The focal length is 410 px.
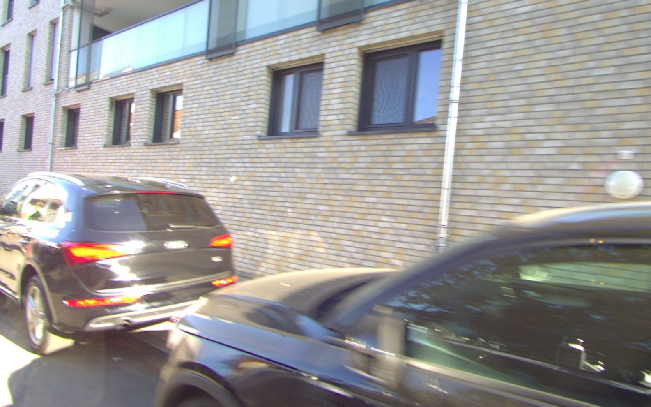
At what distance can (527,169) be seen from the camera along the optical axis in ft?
14.9

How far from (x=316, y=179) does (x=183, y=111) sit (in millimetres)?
4156

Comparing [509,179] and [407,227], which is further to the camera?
[407,227]

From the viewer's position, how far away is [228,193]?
7918mm

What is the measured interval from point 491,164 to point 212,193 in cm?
541

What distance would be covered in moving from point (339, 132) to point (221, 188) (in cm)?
295

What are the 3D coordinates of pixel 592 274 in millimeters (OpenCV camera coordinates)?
(711, 181, 1031)

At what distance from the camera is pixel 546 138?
4.47 meters

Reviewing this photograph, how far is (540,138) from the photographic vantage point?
4.50 metres

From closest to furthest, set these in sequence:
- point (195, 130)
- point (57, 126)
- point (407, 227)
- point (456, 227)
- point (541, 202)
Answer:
point (541, 202) → point (456, 227) → point (407, 227) → point (195, 130) → point (57, 126)

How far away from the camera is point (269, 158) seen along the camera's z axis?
23.9 feet

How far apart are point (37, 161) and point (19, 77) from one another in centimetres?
398

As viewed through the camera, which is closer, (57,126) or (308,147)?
(308,147)

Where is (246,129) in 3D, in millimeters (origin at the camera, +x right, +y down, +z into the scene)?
(-1444, -1305, 7703)

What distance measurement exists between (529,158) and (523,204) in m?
0.52

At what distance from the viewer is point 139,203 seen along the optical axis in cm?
402

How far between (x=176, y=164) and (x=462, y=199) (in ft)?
21.2

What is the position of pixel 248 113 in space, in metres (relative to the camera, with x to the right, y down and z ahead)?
(-1.41, -1.59, 7.73)

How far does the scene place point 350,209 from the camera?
608cm

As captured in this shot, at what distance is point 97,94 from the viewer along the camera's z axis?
38.7ft

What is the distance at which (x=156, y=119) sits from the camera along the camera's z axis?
1013 centimetres

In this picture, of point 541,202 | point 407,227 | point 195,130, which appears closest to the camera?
point 541,202

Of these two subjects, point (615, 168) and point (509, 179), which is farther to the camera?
point (509, 179)
